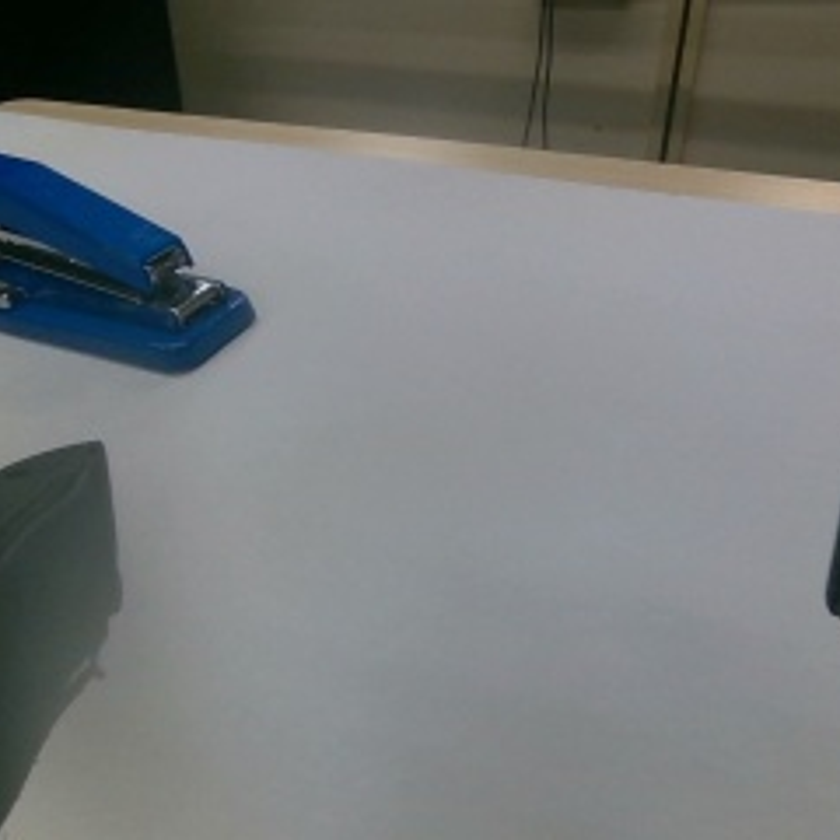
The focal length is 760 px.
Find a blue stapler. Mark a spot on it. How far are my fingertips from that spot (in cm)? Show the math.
Where the fingertips would meet: pixel (461, 463), depth ≈ 11.2 cm
Blue stapler: pixel (75, 278), depth ≈ 29.0 cm
Forward = object depth − fingertip depth = 29.0 − 11.2 = 17.8 cm
Right of the fingertips ≈ -13.3 cm
Down from the fingertips ≈ -6.0 cm
Straight-line distance = √(forward² + right² + down²) = √(17.8² + (-13.3)² + (-6.0)²) = 23.0 cm
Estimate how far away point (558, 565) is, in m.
0.20
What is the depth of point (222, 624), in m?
0.19
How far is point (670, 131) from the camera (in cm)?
138.1
